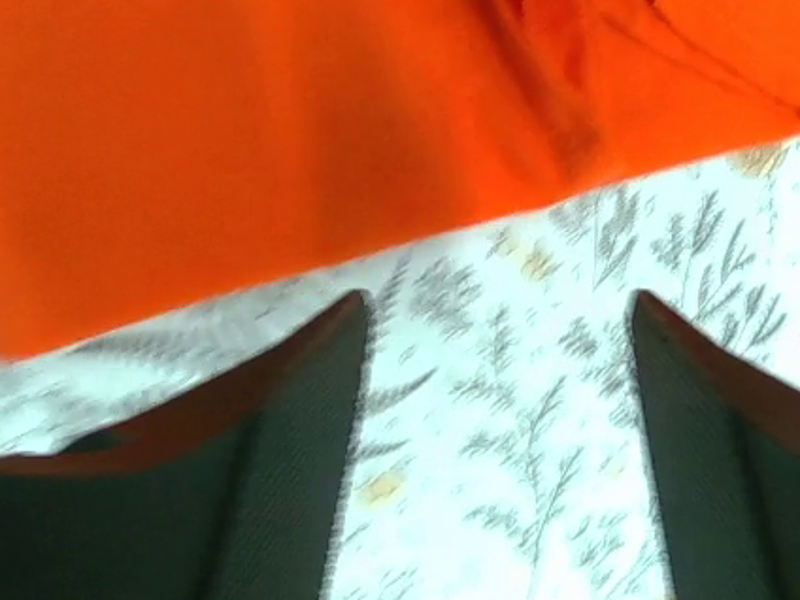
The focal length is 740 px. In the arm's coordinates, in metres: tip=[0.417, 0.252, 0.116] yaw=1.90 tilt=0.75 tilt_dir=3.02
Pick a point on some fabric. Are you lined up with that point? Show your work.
Fabric: at (263, 14)
Spot straight below the gripper: (392, 216)
Error right in the picture ≈ -0.035 m
Error up in the picture ≈ 0.061 m
Picture right, in the arm's axes = (cos(yaw), sin(yaw)) = (cos(1.90), sin(1.90)) = (-0.323, 0.946)
Picture up, in the arm's axes = (-sin(yaw), cos(yaw)) = (-0.946, -0.323)
Move = error right · picture right + error up · picture up = -0.035 · (-0.323, 0.946) + 0.061 · (-0.946, -0.323) = (-0.046, -0.053) m
Goal = tip + move = (0.417, 0.252) + (-0.046, -0.053) = (0.371, 0.199) m
Distance to move = √((-0.046)² + (-0.053)²) = 0.070 m
Lined up (within 0.02 m)? 0.070 ≥ 0.02, so no
